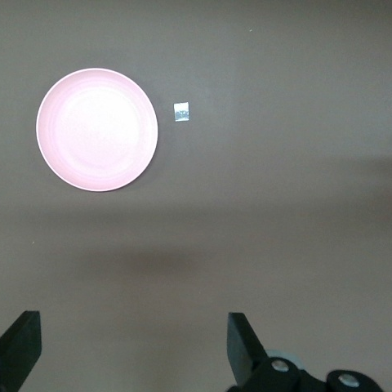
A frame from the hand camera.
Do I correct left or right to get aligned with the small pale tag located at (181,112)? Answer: right
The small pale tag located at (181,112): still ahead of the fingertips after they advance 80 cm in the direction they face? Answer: no
